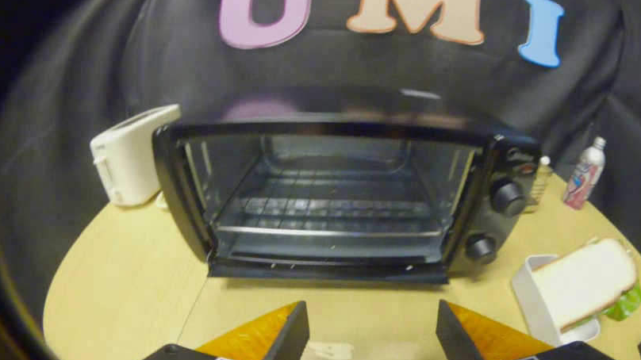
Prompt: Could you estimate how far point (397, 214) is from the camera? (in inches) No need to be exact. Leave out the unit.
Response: 11

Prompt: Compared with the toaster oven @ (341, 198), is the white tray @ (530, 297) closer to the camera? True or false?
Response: True.

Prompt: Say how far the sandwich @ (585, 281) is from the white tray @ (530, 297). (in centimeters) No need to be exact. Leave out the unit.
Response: 7

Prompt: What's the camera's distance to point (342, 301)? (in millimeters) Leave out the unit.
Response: 231

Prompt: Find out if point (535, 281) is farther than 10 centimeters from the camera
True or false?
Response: True.

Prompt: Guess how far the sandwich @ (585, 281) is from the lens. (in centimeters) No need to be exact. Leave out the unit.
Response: 14

